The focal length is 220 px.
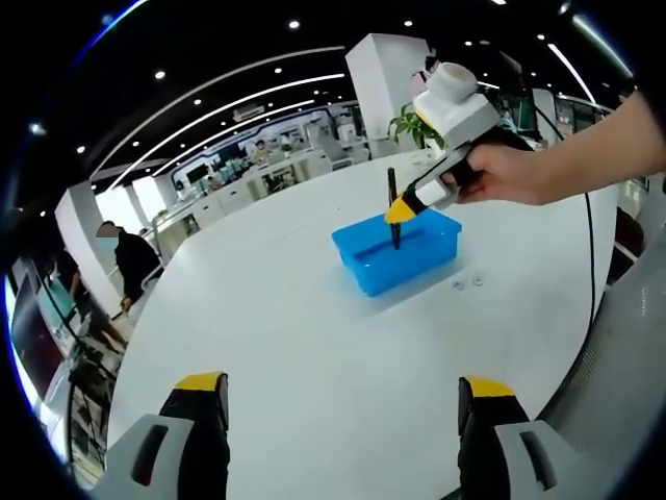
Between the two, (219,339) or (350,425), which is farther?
(219,339)

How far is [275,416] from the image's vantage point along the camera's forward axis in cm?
18.5

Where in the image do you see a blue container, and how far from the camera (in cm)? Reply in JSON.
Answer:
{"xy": [415, 259], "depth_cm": 28.1}

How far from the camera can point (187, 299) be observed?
42.2 cm

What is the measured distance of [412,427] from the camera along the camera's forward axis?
14.9 cm

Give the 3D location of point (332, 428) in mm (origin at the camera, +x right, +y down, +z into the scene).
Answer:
(-11, 149, 166)

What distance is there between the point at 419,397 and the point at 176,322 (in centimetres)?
47.1

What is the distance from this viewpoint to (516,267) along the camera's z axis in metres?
0.254

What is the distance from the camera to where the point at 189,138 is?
11.874 ft

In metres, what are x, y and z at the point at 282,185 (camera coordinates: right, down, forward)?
(-1.359, -1.844, 4.466)

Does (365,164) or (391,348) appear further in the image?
(365,164)

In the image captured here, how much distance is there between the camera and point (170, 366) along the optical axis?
26.5 centimetres

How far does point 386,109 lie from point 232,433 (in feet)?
10.907

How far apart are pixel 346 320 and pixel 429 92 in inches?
10.76

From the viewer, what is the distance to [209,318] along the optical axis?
1.130 ft

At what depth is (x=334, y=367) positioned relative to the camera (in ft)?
0.727

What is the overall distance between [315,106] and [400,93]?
2963 millimetres
